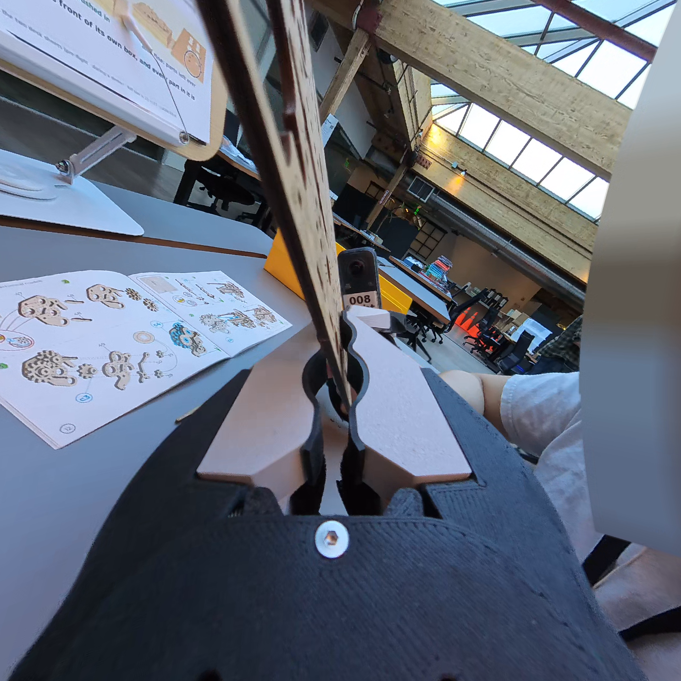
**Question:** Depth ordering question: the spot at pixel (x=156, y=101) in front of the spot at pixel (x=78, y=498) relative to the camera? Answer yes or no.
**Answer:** no

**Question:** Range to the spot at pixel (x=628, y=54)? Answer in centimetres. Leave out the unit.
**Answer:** 366.3

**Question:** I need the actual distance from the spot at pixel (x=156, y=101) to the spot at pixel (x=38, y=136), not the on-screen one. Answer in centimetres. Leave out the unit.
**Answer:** 341.1

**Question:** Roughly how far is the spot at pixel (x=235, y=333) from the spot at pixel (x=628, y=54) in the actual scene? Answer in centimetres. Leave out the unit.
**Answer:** 624.9

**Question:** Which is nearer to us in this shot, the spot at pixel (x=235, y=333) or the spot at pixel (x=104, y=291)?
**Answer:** spot at pixel (x=104, y=291)

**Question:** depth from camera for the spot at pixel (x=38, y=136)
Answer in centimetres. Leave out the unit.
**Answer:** 236.7

